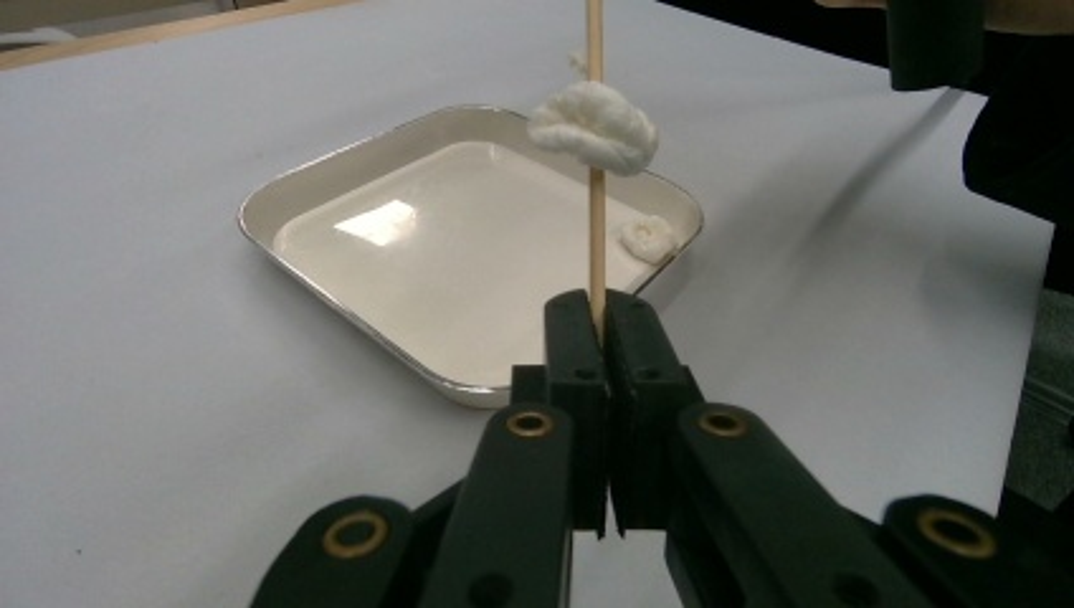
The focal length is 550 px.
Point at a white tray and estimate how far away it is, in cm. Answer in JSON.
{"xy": [426, 226], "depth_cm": 24.1}
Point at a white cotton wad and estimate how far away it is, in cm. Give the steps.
Position in the image: (647, 236)
Edges: (630, 220), (668, 258)
Apparent size = sqrt((668 - 630)^2 + (258 - 220)^2) = 54 px
True size: about 2.4 cm
Distance from the camera = focal length * true size / apparent size = 550 * 2.4 / 54 = 24.4 cm
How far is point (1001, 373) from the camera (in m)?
0.207
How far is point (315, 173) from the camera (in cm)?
24.0
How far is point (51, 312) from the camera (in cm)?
19.1
